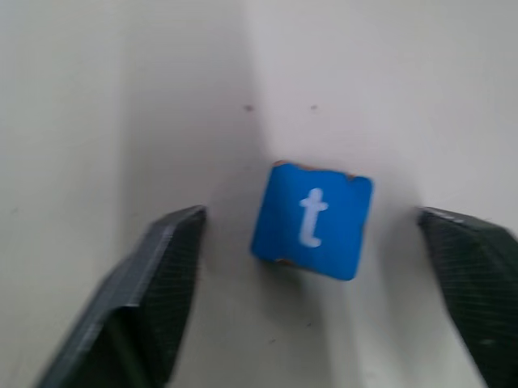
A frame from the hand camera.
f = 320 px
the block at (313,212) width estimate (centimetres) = 2.9
